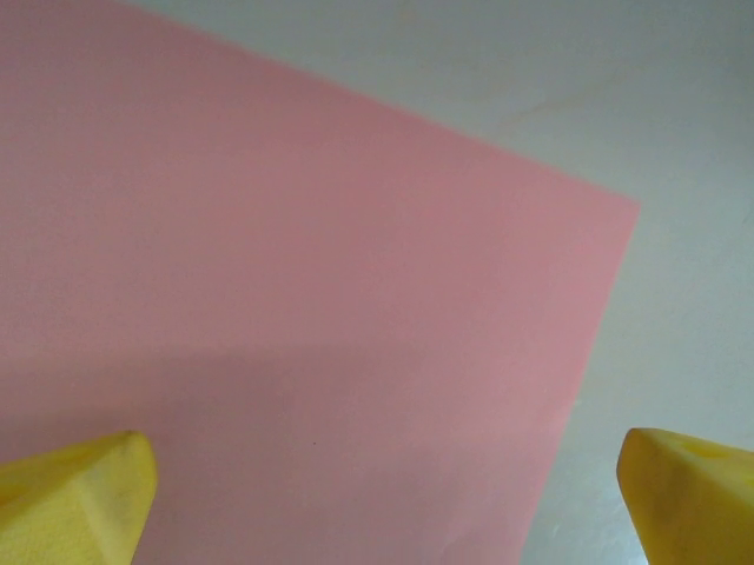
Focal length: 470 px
Centering the claw on the pink paper at pixel (338, 299) means moving it 1.1 cm to the left and 1.9 cm up.
The pink paper at pixel (338, 299) appears at a camera distance of 11.2 cm.
